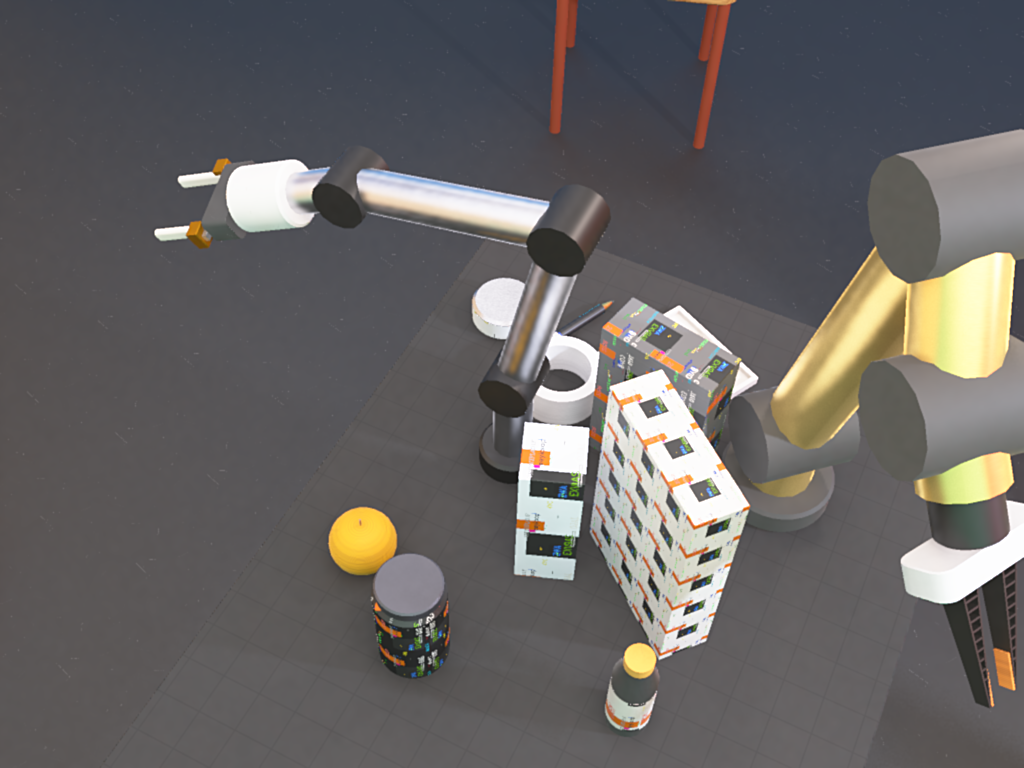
> Taking the bottle at pixel <632, 691> as the closer one, how much farther is the marker at pixel <583, 319>? Roughly is fine.
0.4 metres
> Taking the jar at pixel <411, 615> as the closer one, how much farther is point <1020, 459>? Roughly is fine.
1.4 metres
> Give me the difference in range between the box at pixel <664, 513> and point <963, 299>, the first being farther. Roughly is fine.
0.2 metres
> Depth estimate for point <726, 725>, please. Roughly is fine.
1.2 metres
> For this image, determine the depth of point <574, 530>. Roughly is fine.
1.3 metres
> nearer the camera? point <249, 39> or point <488, 654>
point <488, 654>
> Say the depth of point <949, 149>. Roughly is fine.
0.9 metres
> How distant is the box at pixel <664, 513> from the jar at pixel <411, 615>? Roughly is fine.
0.3 metres
